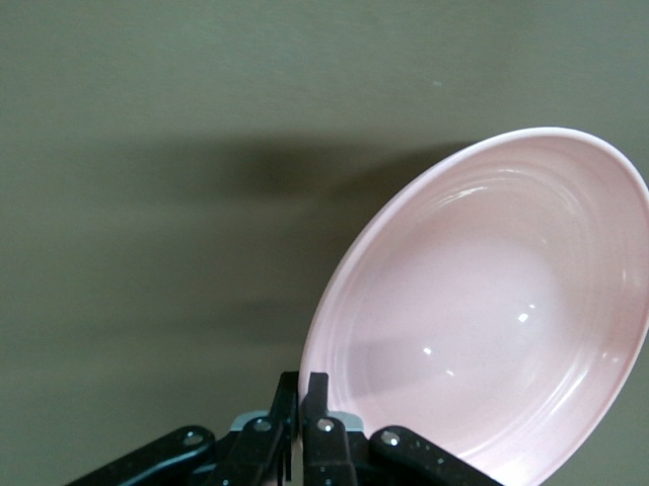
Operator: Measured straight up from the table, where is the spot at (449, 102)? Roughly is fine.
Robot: 0 centimetres.
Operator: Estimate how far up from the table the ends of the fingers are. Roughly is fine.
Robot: 7 centimetres.
